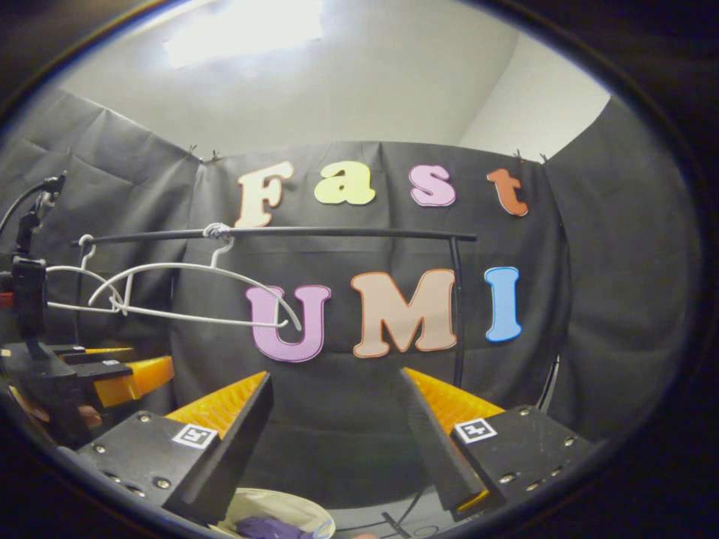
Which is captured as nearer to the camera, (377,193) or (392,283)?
(392,283)

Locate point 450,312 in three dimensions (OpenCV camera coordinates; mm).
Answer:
(303, 157, 738)

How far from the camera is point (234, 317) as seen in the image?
0.72m

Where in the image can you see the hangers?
[188,292]

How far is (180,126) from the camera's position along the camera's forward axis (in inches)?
52.29

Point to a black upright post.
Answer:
[459, 316]

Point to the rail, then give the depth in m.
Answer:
(338, 233), 0.427 m

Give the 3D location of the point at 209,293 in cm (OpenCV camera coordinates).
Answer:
(-53.4, 9.8, 73.0)

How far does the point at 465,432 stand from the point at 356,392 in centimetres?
71.6

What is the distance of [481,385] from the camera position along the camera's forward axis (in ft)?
2.18

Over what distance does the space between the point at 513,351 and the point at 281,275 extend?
0.89 meters

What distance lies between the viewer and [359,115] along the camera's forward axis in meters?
1.70

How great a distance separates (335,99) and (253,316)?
195.7 centimetres

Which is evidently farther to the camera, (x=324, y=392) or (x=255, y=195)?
(x=255, y=195)

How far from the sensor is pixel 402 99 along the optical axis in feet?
4.99

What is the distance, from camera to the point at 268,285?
30.22 inches

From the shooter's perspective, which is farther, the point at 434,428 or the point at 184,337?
the point at 184,337

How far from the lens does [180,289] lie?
0.71 metres

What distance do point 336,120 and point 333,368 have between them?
213.4cm

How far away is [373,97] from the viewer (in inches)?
59.61
